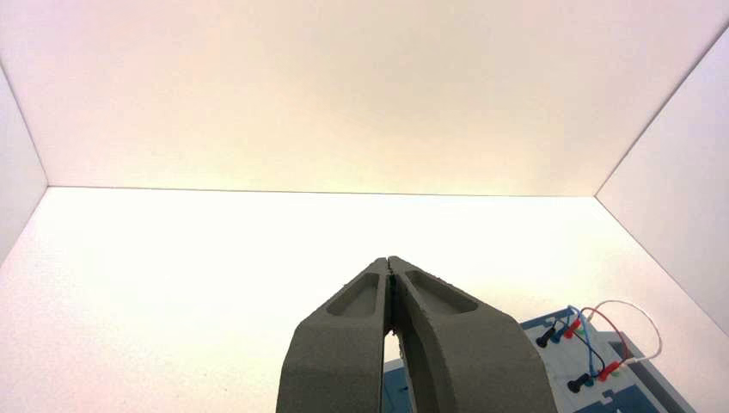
Depth to point (632, 116), please. Report lengths in inches. A rough figure will do.
29
Work out how much farther point (176, 175) lies from the camera than point (48, 89) does. Report lengths in inches. A rough figure will do.
5
Tell which is farther away: point (91, 372) or point (469, 159).
point (469, 159)
